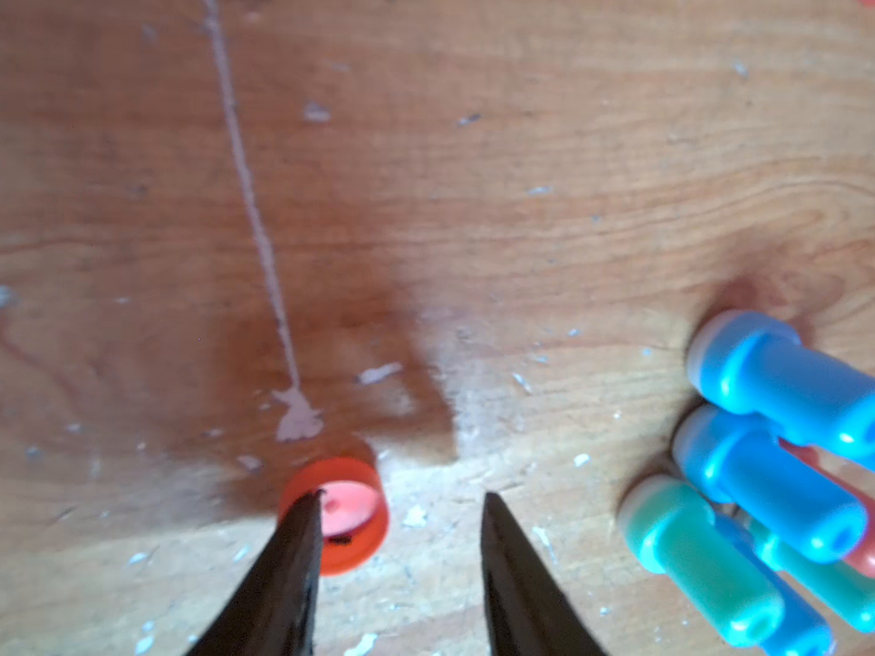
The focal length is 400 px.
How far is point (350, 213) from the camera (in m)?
0.080
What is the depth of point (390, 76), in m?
0.074
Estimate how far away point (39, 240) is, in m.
0.068
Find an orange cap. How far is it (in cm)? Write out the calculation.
Position in the image: (355, 510)
Edge pixels: (305, 466), (372, 554)
Apparent size = √((372 - 305)² + (554 - 466)²) = 111 px
Actual size ≈ 2.8 cm
Depth = focal length × actual size / apparent size = 400 × 2.8 / 111 = 10.1 cm
